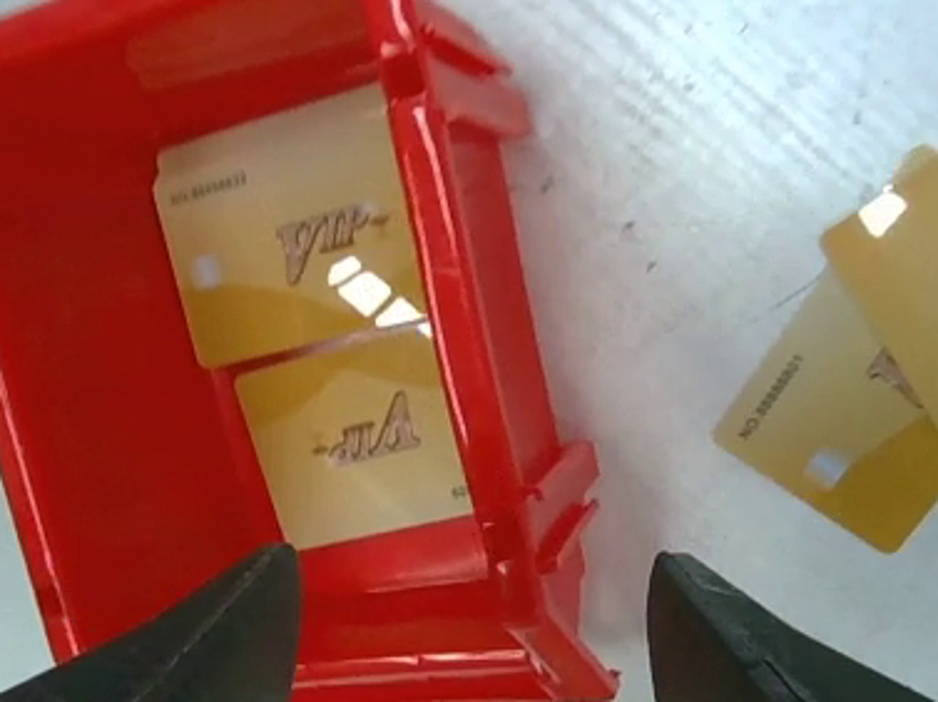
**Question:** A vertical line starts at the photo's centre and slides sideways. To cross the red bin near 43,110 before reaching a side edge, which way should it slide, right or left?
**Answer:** left

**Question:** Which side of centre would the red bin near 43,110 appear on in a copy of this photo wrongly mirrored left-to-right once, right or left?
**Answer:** right

